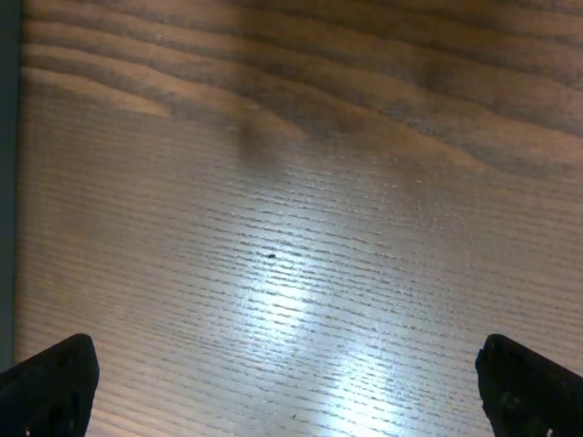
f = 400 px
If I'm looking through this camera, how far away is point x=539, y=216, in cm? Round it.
around 16 cm
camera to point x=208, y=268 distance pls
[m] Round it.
around 0.19 m
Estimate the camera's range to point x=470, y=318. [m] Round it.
around 0.17 m
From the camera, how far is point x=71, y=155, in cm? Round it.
around 18 cm
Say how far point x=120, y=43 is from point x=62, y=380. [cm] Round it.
around 14 cm
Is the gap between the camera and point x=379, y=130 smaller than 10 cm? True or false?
false
